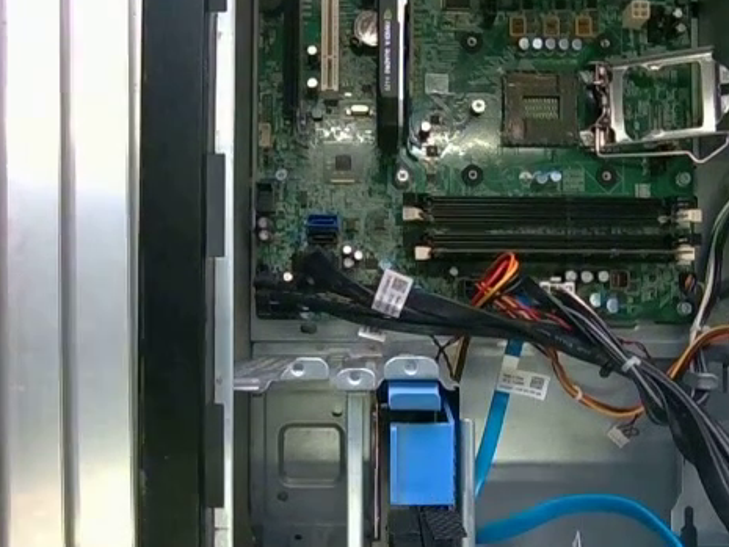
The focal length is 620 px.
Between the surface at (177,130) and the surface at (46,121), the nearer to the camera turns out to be the surface at (177,130).
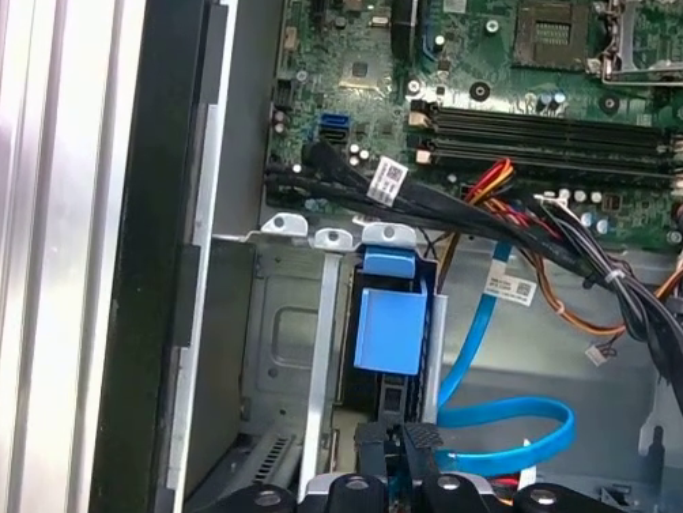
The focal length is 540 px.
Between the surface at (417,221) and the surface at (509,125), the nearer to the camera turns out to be the surface at (417,221).
